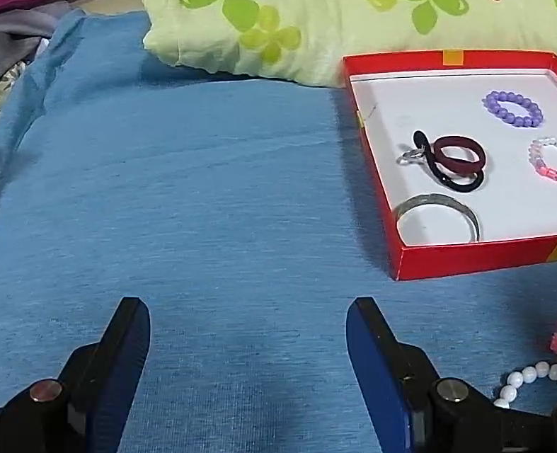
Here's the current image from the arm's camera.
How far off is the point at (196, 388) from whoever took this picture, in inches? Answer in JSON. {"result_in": 8.9}
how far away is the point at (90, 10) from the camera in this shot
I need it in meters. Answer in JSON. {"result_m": 0.602}
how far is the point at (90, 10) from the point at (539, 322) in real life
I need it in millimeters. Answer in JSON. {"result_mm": 727}
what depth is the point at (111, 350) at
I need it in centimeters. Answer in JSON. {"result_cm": 9.1}
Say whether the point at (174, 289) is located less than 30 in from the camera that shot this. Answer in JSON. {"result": true}
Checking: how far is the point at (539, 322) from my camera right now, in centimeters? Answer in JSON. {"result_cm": 23.1}
